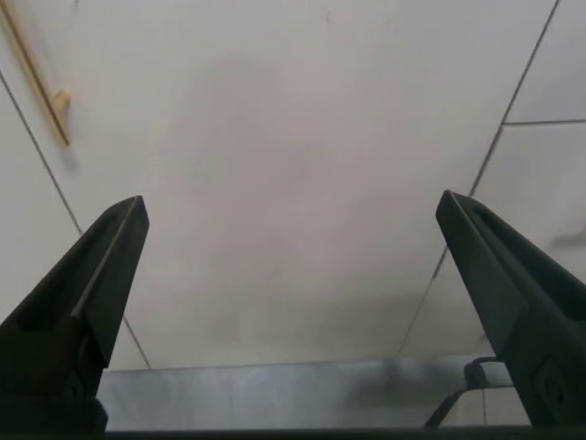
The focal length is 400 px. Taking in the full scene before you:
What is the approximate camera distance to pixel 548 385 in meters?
0.082

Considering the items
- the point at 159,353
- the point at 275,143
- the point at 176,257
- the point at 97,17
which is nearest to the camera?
the point at 97,17

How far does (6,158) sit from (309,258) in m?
0.307

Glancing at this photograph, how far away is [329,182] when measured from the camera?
366mm

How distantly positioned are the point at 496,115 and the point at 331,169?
0.142m

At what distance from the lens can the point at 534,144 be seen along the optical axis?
36.3cm

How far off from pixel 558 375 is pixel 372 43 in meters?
0.251

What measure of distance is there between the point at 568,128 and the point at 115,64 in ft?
1.236

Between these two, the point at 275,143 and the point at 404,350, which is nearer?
the point at 275,143

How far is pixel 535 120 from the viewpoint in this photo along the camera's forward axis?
0.344 metres

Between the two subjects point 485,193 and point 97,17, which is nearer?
point 97,17

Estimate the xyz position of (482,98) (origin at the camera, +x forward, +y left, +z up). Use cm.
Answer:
(32.0, -15.1, 9.7)

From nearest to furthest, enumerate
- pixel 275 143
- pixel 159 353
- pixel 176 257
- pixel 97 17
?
1. pixel 97 17
2. pixel 275 143
3. pixel 176 257
4. pixel 159 353

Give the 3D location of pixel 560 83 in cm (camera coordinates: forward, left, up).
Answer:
(32.1, -21.2, 10.8)

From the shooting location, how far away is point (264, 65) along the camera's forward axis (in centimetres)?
27.9

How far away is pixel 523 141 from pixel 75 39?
1.208 ft

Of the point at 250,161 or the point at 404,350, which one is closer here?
the point at 250,161

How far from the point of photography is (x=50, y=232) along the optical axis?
375 mm

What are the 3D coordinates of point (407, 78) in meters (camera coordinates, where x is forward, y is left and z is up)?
(0.300, -0.085, 0.106)

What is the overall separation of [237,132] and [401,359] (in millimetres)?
611

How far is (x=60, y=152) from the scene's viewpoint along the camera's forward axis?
0.310m

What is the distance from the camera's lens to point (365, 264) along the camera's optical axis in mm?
465

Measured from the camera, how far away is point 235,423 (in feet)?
2.218
